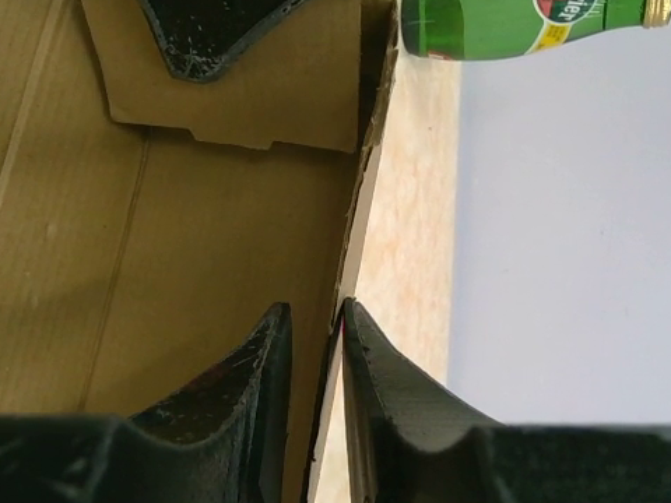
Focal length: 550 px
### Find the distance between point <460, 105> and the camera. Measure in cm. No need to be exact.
64 cm

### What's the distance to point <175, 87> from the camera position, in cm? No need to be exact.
17 cm

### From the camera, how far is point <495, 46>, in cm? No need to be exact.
41 cm

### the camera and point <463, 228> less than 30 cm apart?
no

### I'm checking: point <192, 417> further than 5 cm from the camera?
yes

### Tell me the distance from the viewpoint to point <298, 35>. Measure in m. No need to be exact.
0.15 m

